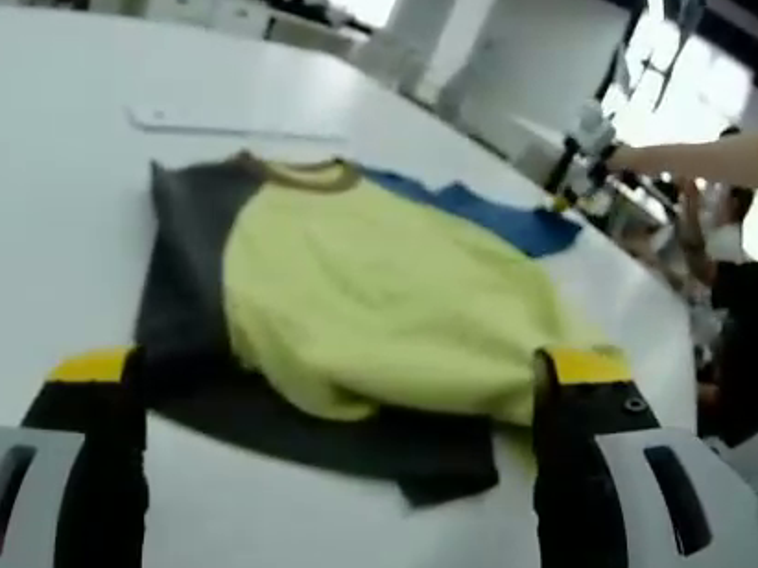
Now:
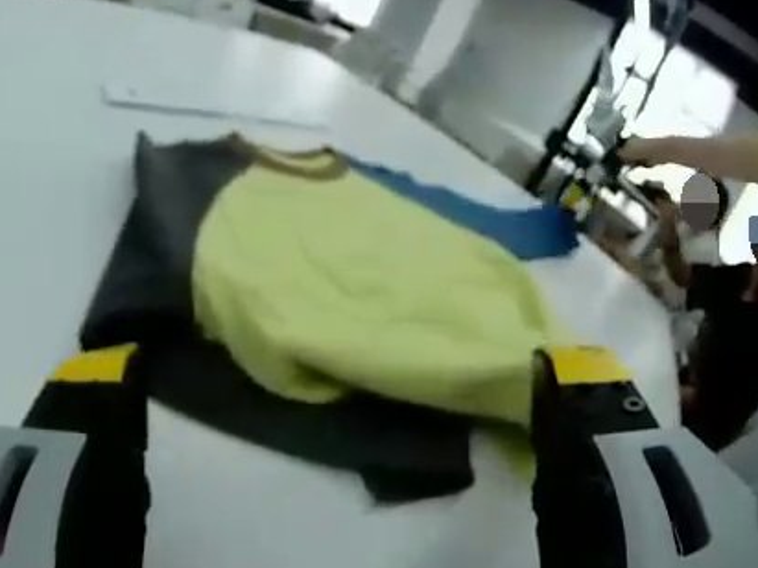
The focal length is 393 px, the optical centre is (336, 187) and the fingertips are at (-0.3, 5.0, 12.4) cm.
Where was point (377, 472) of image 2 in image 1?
[412, 479]
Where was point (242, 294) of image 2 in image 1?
[274, 321]
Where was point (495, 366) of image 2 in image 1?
[514, 371]
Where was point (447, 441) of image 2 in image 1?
[465, 445]
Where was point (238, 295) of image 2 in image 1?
[271, 323]
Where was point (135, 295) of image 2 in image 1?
[171, 331]
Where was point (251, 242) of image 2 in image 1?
[271, 262]
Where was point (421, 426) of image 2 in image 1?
[440, 433]
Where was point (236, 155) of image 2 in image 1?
[249, 174]
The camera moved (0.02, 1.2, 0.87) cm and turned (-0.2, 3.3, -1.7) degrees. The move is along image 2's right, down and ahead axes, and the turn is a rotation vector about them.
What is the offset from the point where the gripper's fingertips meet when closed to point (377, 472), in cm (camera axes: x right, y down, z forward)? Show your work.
Match in image 1: (412, 479)
Lens distortion: too large to triangulate
Depth by eye ~ 13.3 cm
Right of the camera ~ 1.7 cm
Down from the camera ~ 12.0 cm
From the fingertips = (right, down, depth) - fingertips = (1.7, 12.0, 13.3) - (-0.3, 5.0, 12.4) = (2.0, 7.0, 0.9) cm
Would the fingertips close on that exact spot? no
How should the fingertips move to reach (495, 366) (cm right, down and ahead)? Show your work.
Match in image 1: (514, 371)
Lens distortion: too large to triangulate
Depth by eye ~ 15.5 cm
Right of the camera ~ 7.2 cm
Down from the camera ~ 8.1 cm
From the fingertips = (right, down, depth) - fingertips = (7.2, 8.1, 15.5) - (-0.3, 5.0, 12.4) = (7.5, 3.1, 3.1) cm
Would the fingertips close on that exact spot? no
